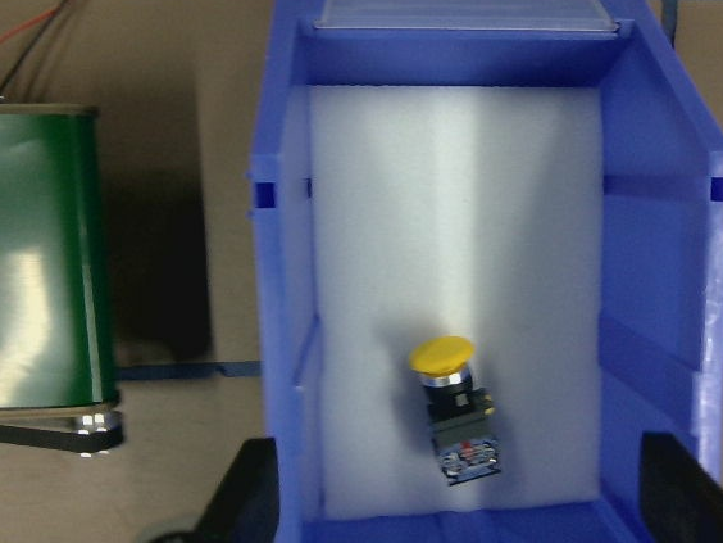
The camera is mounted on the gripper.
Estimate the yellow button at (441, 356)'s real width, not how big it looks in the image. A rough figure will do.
3 centimeters
